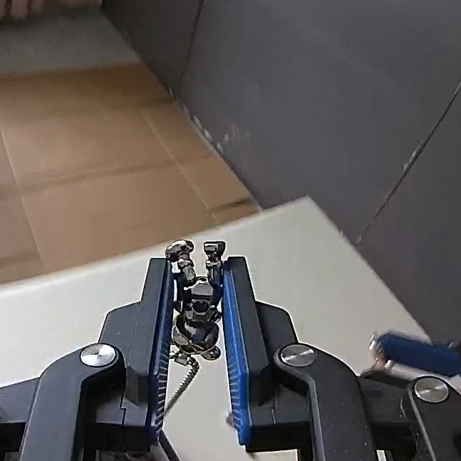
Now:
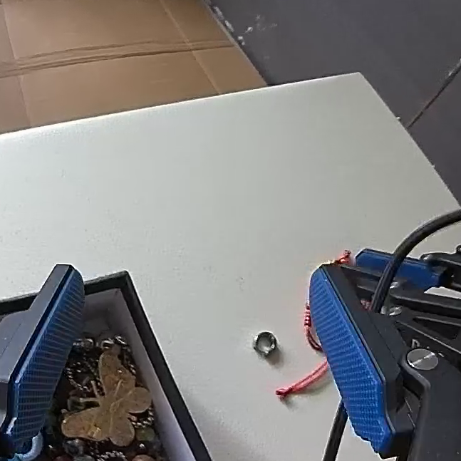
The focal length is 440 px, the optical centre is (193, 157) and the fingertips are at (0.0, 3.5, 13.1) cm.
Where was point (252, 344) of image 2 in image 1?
[226, 420]
